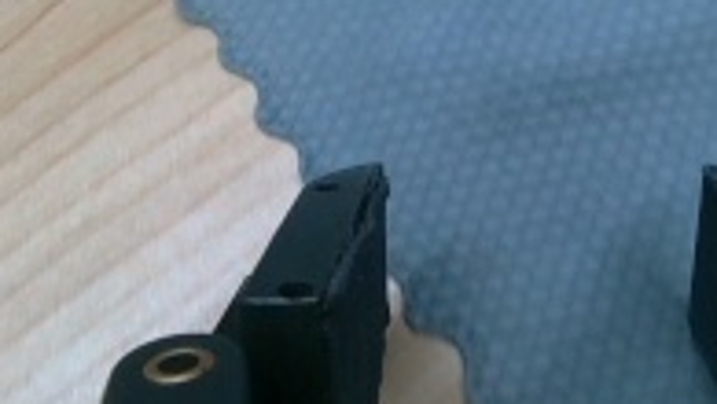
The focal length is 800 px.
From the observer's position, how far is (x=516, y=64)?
127 millimetres

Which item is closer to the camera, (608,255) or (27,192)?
(608,255)

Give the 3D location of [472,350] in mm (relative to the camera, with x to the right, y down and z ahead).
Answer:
(16, 21, 110)

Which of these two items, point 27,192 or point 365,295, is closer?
point 365,295

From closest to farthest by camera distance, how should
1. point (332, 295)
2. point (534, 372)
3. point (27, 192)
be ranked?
1. point (332, 295)
2. point (534, 372)
3. point (27, 192)

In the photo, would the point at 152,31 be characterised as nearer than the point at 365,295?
No

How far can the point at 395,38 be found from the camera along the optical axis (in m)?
0.13

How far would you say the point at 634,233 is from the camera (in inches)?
4.32

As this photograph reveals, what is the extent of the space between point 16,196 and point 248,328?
77 mm

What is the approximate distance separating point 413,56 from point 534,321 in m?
0.05

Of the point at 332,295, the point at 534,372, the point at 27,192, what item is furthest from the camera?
the point at 27,192

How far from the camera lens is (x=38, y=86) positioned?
0.14 m

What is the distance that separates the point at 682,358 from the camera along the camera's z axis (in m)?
0.10

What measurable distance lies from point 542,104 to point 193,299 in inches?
2.37

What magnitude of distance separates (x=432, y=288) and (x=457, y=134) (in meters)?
0.03

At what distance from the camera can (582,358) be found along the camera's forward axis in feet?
0.35

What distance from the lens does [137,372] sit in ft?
0.23

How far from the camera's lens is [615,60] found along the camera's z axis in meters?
0.12

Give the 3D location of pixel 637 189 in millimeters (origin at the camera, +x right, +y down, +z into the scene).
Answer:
(40, -2, 110)

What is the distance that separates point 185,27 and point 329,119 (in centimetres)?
3.3

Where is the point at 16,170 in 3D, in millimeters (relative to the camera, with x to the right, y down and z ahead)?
(-54, -5, 136)

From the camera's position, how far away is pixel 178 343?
0.242ft
